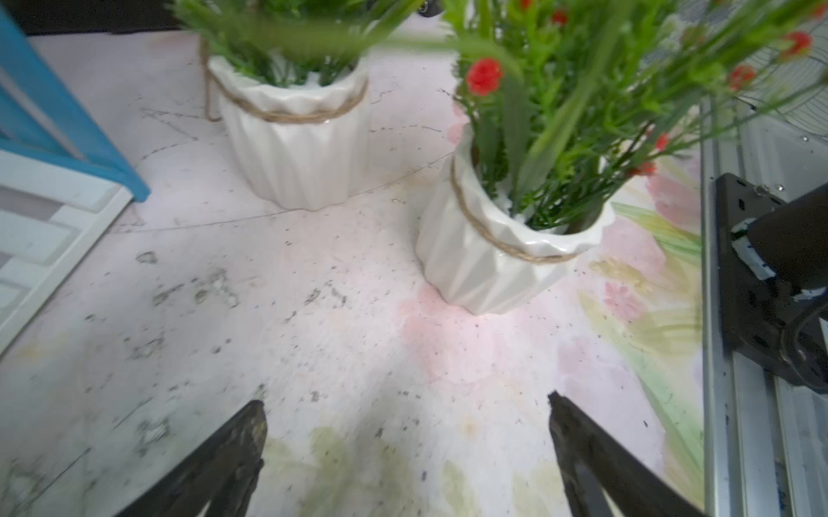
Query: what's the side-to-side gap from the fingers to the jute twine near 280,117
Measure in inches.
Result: left: 2.5 inches
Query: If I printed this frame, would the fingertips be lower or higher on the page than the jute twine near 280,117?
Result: lower
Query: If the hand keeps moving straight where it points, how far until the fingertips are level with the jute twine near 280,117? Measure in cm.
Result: roughly 9.4 centimeters
